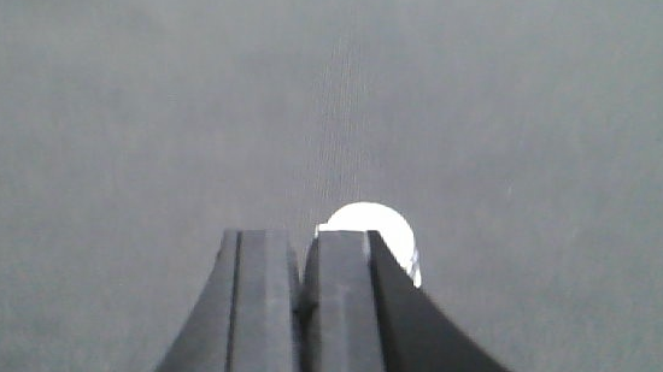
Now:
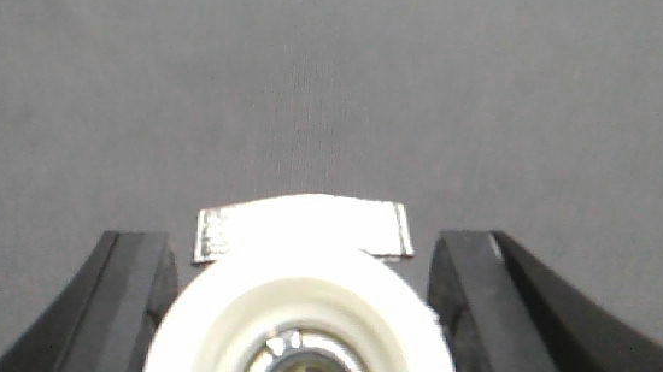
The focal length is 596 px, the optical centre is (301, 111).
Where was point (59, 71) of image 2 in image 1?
[144, 62]
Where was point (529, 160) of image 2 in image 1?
[569, 132]
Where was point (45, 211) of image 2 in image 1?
[137, 169]
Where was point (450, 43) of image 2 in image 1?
[492, 36]
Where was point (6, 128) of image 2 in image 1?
[102, 106]
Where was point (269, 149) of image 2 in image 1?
[327, 123]
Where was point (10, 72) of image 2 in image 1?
[102, 63]
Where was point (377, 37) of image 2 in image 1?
[424, 32]
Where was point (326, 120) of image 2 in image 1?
[377, 100]
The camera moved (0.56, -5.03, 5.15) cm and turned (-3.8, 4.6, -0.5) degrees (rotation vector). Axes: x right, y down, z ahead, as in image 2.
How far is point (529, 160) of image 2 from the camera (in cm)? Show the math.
Same point in image 1: (569, 132)
Lens distortion: small
Corrected for the turn = (569, 132) rotated by (3.8, -4.6, 0.5) degrees = (513, 94)
Parallax in y = 94 - 160 = -66 px
Pixels from centre = 94 - 111 = -17 px
Depth = (focal length * move down - pixels from centre * move ahead) / parallax = (596 * (-5.03) - (-17) * 5.15) / (-66) = (-2997.88 - (-87.55)) / (-66) = -2910.33 / (-66) = 44.1 cm
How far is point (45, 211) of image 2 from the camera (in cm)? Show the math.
Same point in image 1: (137, 169)
Lens distortion: small
Corrected for the turn = (137, 169) rotated by (3.8, -4.6, 0.5) degrees = (85, 129)
Parallax in y = 129 - 211 = -82 px
Pixels from centre = 129 - 111 = 18 px
Depth = (focal length * move down - pixels from centre * move ahead) / parallax = (596 * (-5.03) - 18 * 5.15) / (-82) = (-2997.88 - 92.7) / (-82) = -3090.58 / (-82) = 37.7 cm
